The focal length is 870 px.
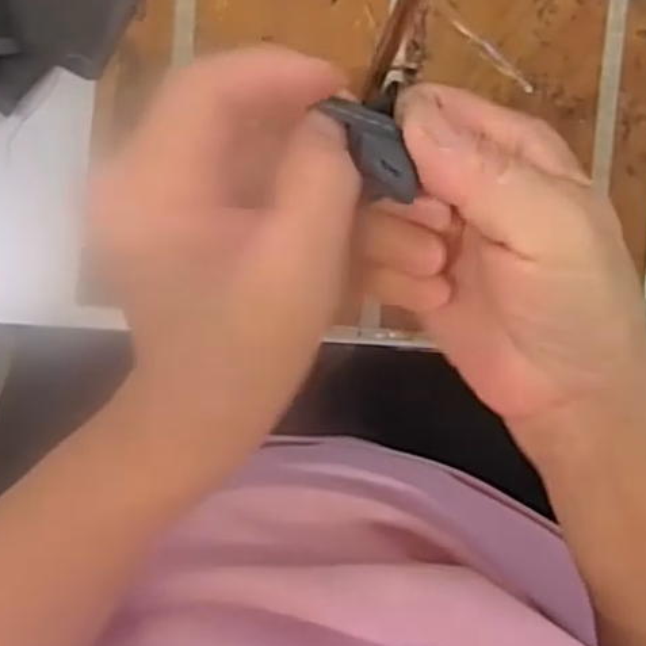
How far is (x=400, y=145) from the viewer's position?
0.752 ft

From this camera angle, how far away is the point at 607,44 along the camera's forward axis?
409 millimetres

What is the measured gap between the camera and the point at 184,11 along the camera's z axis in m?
0.40

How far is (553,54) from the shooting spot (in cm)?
40.8

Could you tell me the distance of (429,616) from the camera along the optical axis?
31.1cm

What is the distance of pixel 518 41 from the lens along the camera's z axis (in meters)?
0.41

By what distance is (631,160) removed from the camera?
0.42m

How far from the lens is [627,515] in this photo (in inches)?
11.04
